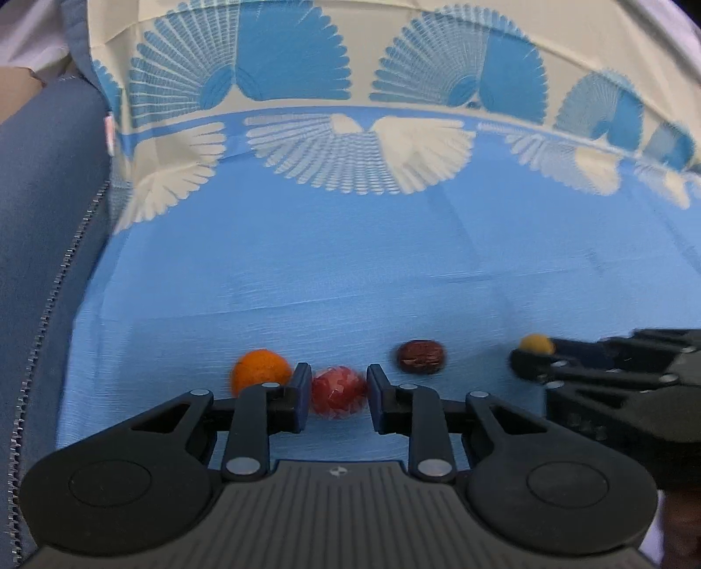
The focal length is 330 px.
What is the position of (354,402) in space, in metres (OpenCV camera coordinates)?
(0.006, 0.048, 0.137)

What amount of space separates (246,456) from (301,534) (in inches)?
1.00

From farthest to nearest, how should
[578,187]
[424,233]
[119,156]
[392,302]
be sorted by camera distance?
[578,187] → [119,156] → [424,233] → [392,302]

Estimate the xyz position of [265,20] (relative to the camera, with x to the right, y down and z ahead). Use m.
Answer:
(-0.081, -0.294, 0.254)

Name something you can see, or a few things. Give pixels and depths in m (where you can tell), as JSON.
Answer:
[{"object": "orange fruit", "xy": [259, 368], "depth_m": 0.170}, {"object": "blue cloth", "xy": [351, 263], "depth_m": 0.251}, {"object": "red speckled round fruit", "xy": [338, 394], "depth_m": 0.136}, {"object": "zipper", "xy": [56, 286]}, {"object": "dark red date", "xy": [421, 357], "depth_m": 0.195}]

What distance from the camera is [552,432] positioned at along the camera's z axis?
0.062 meters

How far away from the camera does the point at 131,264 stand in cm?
24.8

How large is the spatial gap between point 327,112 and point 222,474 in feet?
1.260

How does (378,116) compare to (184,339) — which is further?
(378,116)

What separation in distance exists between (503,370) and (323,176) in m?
0.240

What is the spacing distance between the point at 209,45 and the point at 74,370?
343 millimetres

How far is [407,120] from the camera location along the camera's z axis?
354 millimetres

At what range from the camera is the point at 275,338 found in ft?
0.705

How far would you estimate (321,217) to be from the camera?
0.280m

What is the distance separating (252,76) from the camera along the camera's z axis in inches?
11.71

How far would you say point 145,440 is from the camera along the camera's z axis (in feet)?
0.202

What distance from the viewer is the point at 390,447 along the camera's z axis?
0.573 ft

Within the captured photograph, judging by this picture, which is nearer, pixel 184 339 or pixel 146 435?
pixel 146 435
